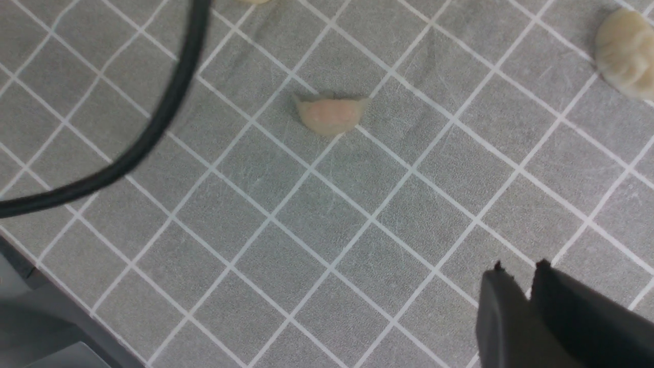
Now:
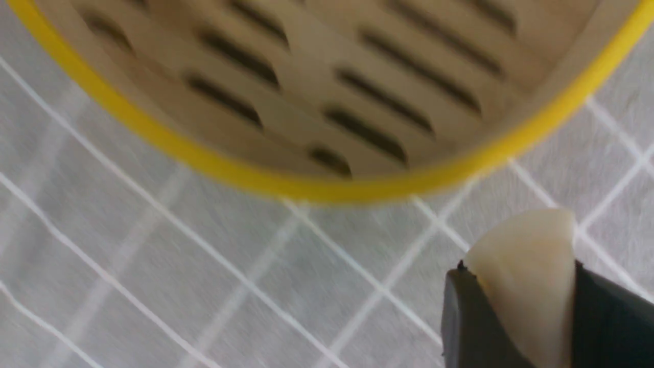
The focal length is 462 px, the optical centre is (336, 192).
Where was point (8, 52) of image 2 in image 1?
out of view
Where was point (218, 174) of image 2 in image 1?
out of view
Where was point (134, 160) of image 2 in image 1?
out of view
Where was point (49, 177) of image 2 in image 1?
out of view
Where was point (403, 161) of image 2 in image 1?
out of view
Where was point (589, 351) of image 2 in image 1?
on the gripper
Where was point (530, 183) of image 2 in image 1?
out of view
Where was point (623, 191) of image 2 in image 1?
out of view
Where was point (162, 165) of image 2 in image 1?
out of view
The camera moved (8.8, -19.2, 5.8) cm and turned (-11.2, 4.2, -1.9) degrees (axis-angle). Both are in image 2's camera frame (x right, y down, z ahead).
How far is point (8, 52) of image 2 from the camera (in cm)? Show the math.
In image 1: out of view, so can't triangulate
Depth by eye ≈ 18.6 cm
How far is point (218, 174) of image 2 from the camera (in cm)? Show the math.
In image 1: out of view, so can't triangulate
Depth by eye ≈ 17.2 cm
